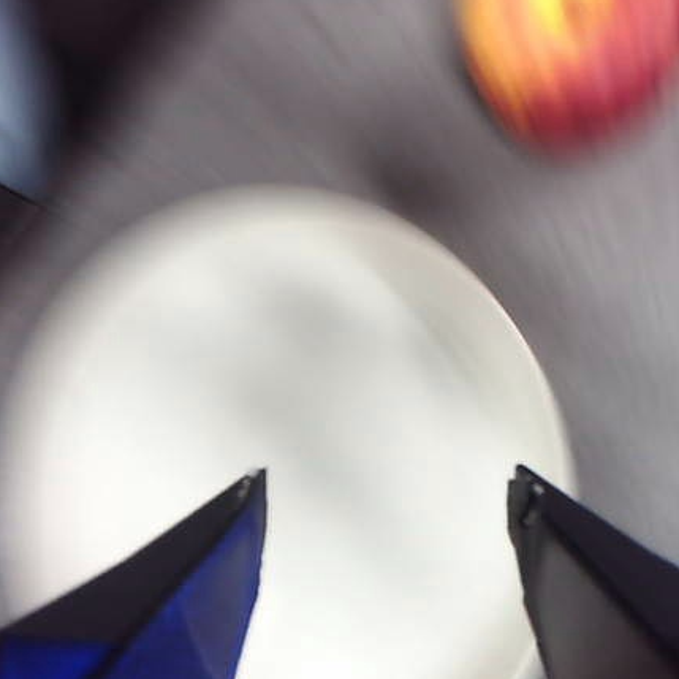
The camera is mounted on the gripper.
I need to line up with the apple. How far sideways?
Around 53 mm to the right.

teleop check: sideways distance from claw to the plate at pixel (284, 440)?
Around 40 mm to the left.

how far ahead of the gripper tips is the apple along its axis
108 mm along the approach axis.

